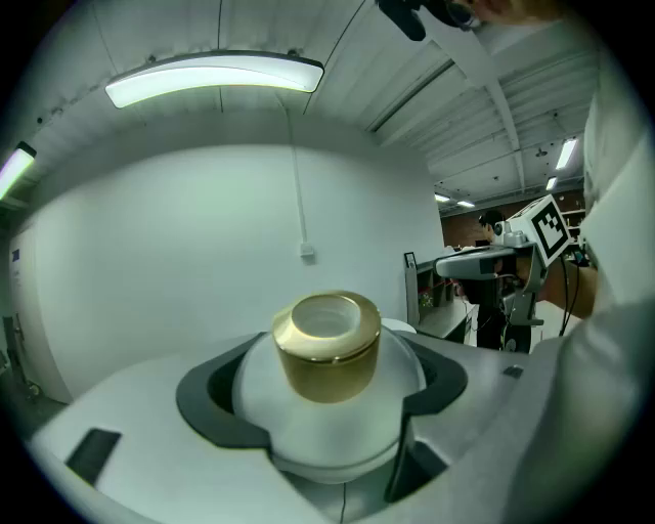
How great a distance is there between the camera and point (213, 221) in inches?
32.97

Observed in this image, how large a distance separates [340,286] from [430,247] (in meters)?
1.36

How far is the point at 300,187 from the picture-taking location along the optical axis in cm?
107.7

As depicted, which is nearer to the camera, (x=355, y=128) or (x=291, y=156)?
(x=291, y=156)

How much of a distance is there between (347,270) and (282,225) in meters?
0.60

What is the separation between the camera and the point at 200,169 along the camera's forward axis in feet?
2.57

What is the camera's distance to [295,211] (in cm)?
105.9

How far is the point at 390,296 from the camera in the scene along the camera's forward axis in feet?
4.62

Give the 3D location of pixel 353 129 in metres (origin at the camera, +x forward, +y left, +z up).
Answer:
(1.317, -0.272, 1.376)

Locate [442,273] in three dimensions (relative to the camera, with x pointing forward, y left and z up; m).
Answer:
(0.188, -0.162, -0.018)

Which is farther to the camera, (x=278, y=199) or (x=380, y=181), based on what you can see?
(x=380, y=181)

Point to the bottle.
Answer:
(329, 358)

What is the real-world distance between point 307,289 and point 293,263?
20.9 centimetres

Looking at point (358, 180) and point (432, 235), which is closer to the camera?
point (358, 180)

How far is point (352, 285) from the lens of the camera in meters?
1.24

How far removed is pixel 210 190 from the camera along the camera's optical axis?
82.3 cm

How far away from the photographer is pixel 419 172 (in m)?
1.74

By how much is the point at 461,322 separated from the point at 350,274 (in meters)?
1.26
